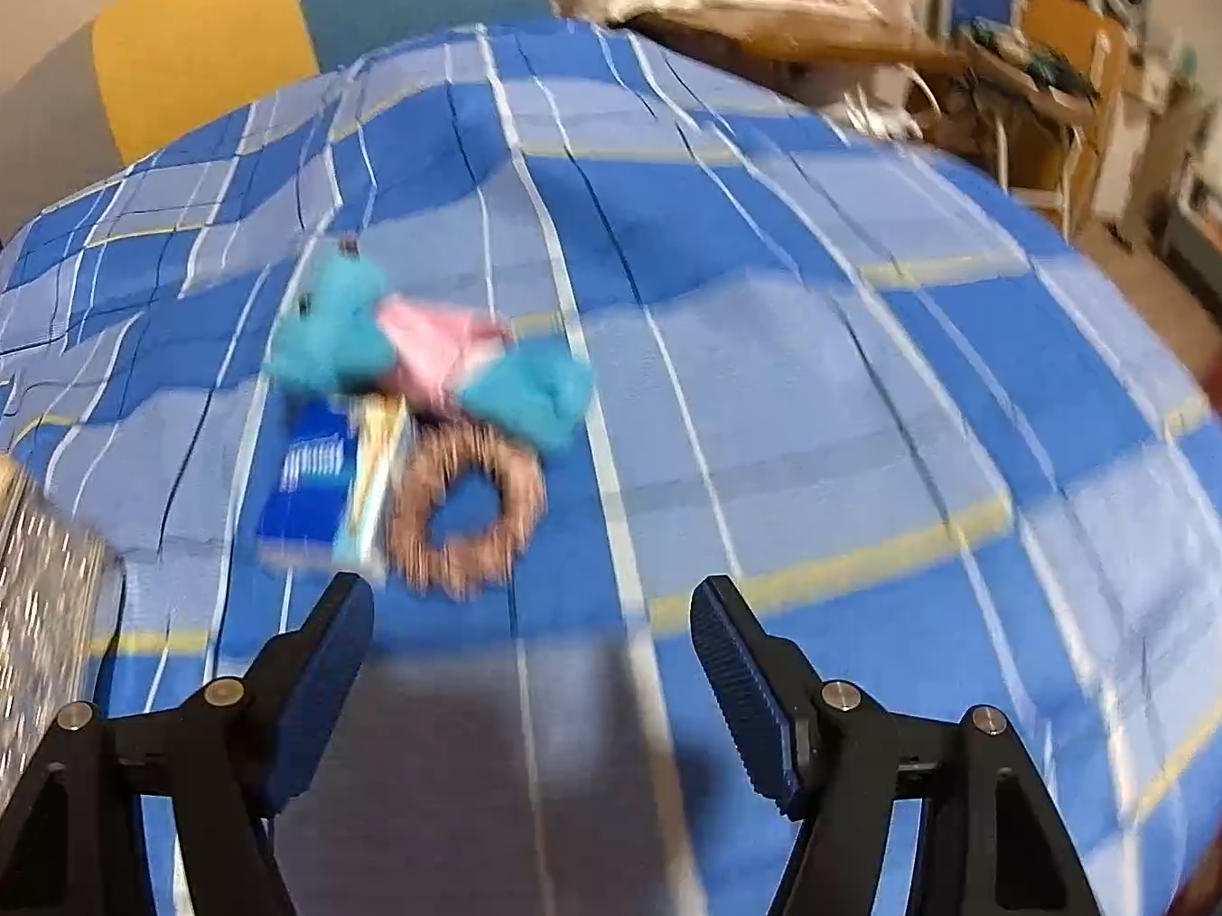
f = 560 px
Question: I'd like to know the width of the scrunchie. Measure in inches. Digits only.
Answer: 2.2

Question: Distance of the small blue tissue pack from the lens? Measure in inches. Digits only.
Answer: 7.9

